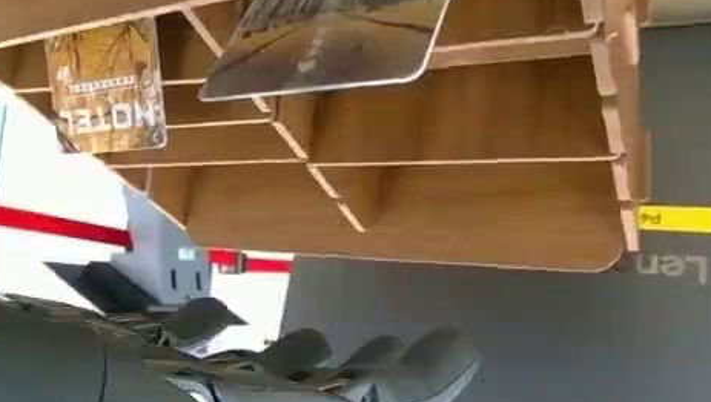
> Give me the direct distance from pixel x=143, y=134 to pixel x=86, y=49. [centimeters] A rough figure will do. Just the number.
4
> Give me the direct distance from pixel x=241, y=264 to pixel x=310, y=227. [centimeters] A rough figure will do. Just the number.
195
> Give me the direct distance from pixel x=677, y=25 to pixel x=140, y=111. [centimeters] A rough figure will do. Just the number.
29
> Depth to pixel x=310, y=227, please. [centimeters] A rough figure will do. Just the number.
29
> Which object has the greater depth, pixel x=86, y=49 or pixel x=241, y=264?
pixel x=241, y=264
